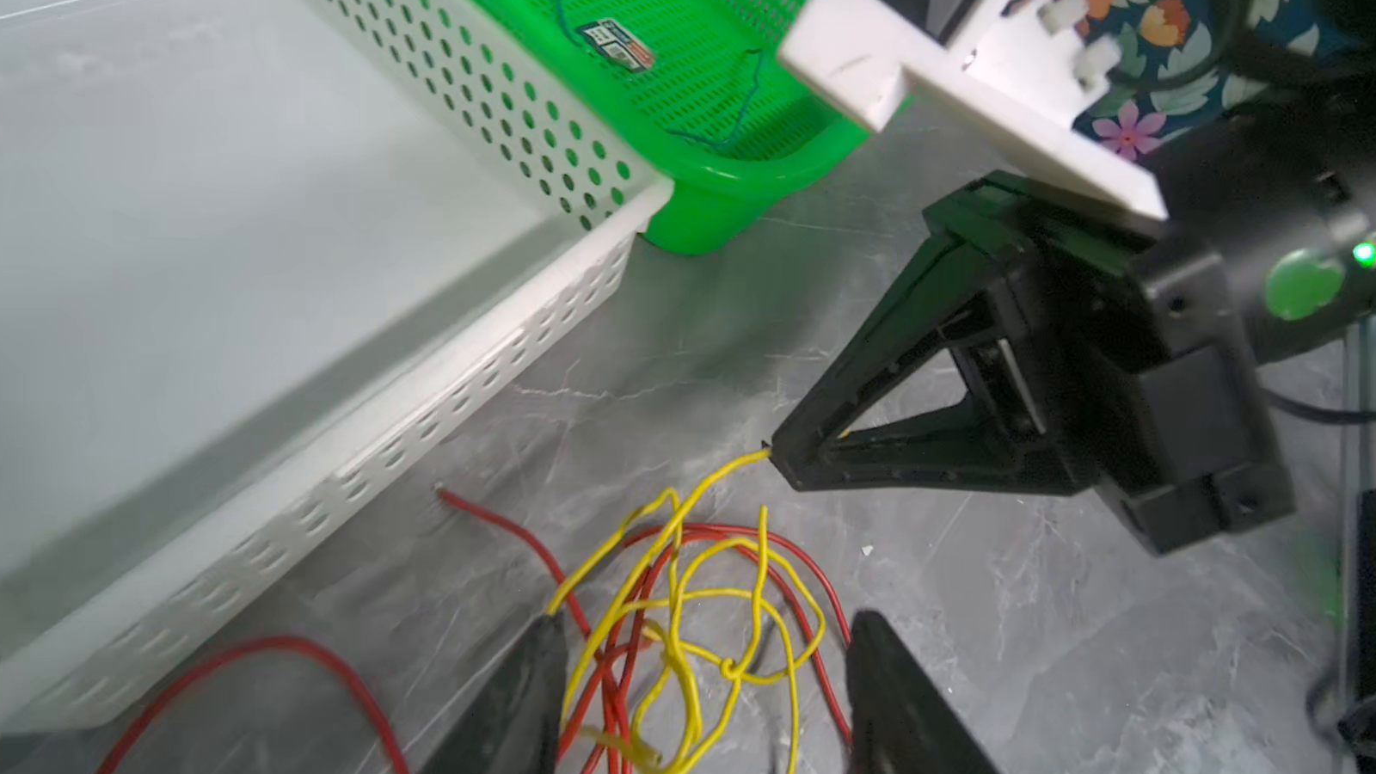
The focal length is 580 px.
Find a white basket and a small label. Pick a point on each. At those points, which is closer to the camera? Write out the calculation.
White basket: pixel (278, 209), depth ≈ 27.7 cm
Small label: pixel (605, 33), depth ≈ 41.9 cm
Comparison: 27.7 < 41.9
Closer to the camera: white basket
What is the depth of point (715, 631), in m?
0.237
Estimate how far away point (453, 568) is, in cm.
22.4
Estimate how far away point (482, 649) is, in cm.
21.3
